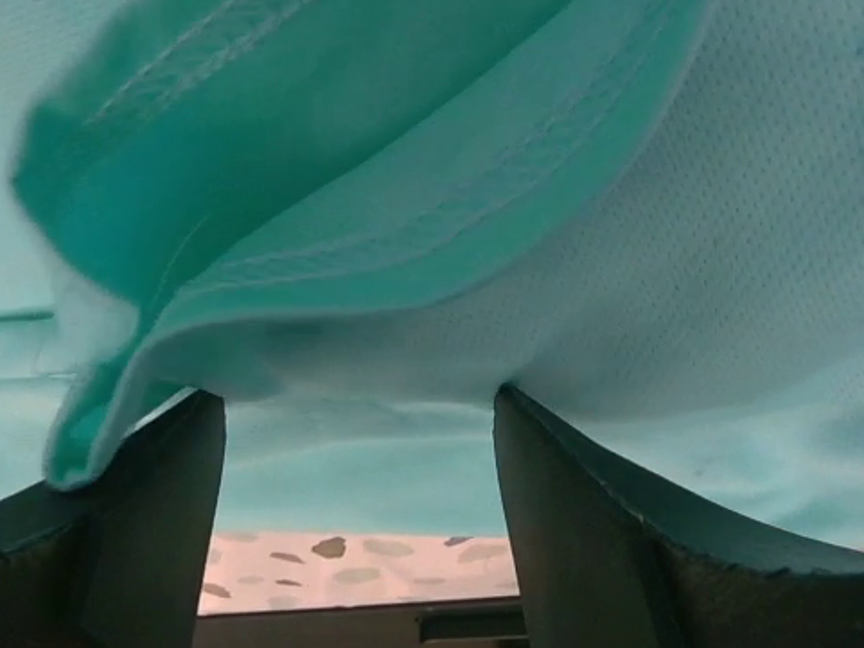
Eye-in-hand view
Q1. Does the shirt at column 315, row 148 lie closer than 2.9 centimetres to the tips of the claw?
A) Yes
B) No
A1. B

